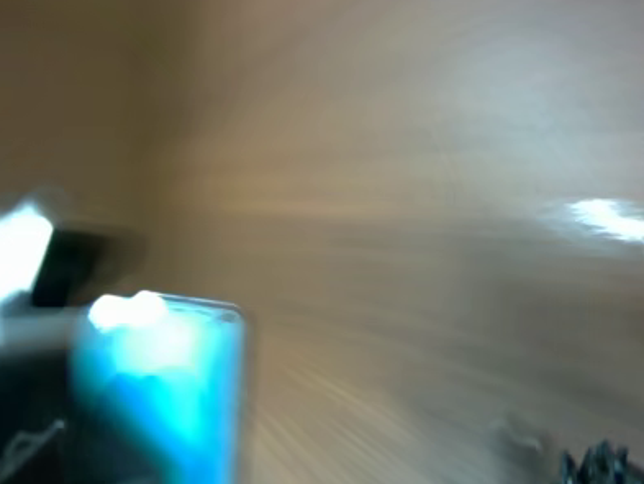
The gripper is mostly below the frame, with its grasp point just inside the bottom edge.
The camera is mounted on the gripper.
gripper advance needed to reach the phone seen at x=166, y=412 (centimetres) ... 7
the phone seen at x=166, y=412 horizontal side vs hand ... left
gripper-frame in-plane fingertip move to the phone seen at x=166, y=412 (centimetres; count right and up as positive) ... [-5, -5]
